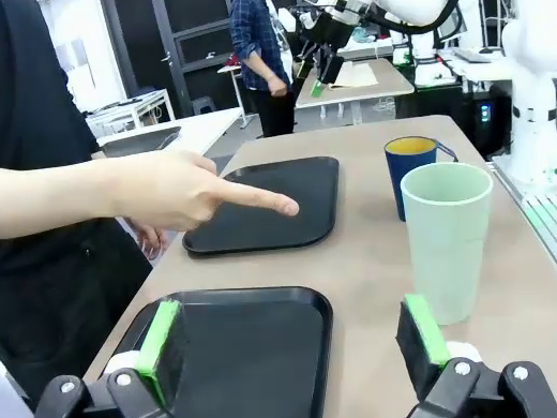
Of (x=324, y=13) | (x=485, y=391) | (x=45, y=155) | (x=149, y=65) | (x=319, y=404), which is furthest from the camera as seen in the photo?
(x=149, y=65)

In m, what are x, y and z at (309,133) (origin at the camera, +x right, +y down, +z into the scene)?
(0.086, -0.213, 1.081)

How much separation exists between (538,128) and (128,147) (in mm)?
1346

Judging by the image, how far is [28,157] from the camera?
0.484 meters

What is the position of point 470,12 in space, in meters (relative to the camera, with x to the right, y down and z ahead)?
(1.723, -1.773, 2.884)

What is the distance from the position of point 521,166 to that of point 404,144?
1.566 ft

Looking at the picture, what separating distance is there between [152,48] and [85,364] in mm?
5484

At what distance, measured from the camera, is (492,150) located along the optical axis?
8.638 feet

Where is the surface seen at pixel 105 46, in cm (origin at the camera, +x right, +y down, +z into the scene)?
(-255.2, -235.4, 495.5)

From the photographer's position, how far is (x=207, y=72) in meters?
5.217

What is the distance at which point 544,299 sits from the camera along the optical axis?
1.219 feet

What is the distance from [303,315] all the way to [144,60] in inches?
224.48

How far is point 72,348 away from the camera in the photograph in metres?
0.543

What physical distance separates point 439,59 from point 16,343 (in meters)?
2.106

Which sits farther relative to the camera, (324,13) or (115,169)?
(324,13)

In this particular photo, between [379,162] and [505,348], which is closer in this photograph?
[505,348]

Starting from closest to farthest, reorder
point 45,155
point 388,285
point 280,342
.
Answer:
1. point 280,342
2. point 388,285
3. point 45,155

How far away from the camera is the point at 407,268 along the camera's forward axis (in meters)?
0.492

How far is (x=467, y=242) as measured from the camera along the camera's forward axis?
12.89 inches

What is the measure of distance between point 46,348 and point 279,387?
396mm

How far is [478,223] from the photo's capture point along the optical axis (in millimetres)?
319

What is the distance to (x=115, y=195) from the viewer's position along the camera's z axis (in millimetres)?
344

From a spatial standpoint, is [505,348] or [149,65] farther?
[149,65]
